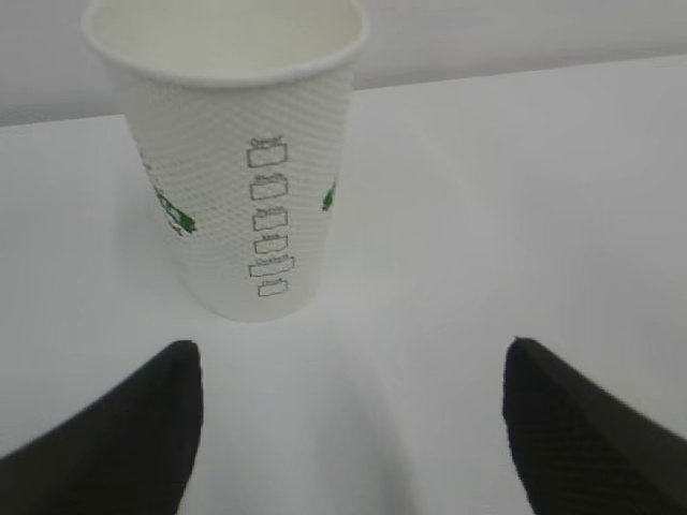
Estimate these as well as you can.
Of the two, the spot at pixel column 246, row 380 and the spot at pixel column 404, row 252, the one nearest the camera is the spot at pixel column 246, row 380.
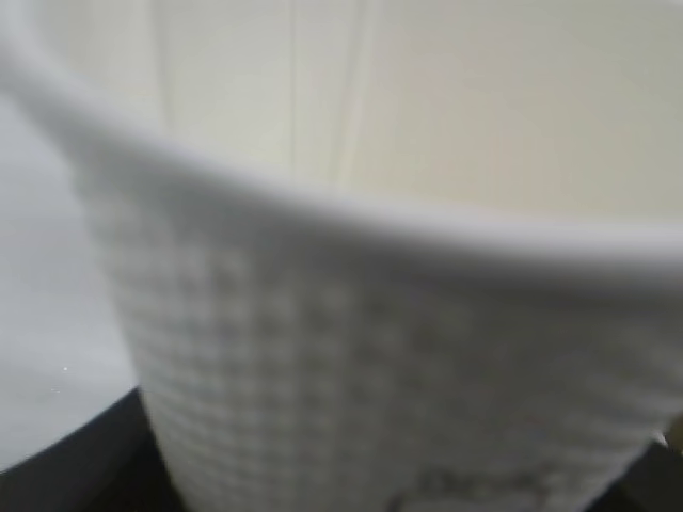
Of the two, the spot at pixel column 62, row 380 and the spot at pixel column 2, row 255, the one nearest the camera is the spot at pixel column 62, row 380.
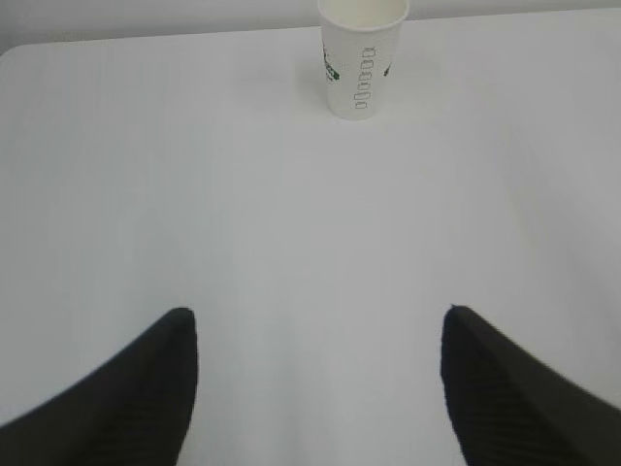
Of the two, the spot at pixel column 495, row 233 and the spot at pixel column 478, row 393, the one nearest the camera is the spot at pixel column 478, row 393.
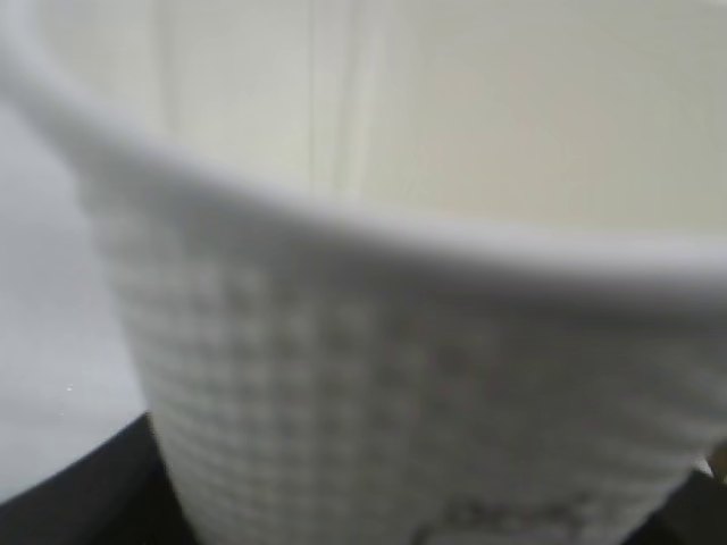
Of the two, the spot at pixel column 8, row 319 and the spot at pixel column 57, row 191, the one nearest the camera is the spot at pixel column 8, row 319.
